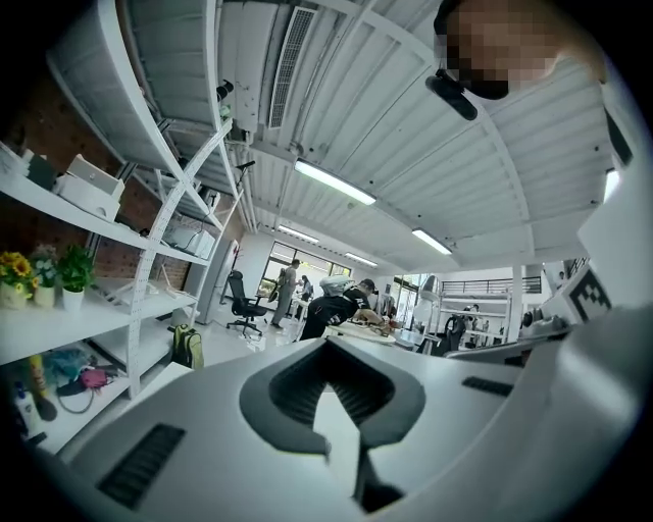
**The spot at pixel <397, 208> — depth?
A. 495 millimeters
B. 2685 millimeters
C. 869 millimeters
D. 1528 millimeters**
B

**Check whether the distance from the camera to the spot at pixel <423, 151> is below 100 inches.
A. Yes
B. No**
A

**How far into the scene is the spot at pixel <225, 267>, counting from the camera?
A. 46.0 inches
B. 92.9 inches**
B

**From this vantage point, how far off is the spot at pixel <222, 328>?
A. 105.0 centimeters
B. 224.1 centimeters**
B

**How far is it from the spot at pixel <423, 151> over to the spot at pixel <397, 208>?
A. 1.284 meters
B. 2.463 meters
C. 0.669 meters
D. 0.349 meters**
A

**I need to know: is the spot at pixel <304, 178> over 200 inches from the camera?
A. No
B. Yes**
A

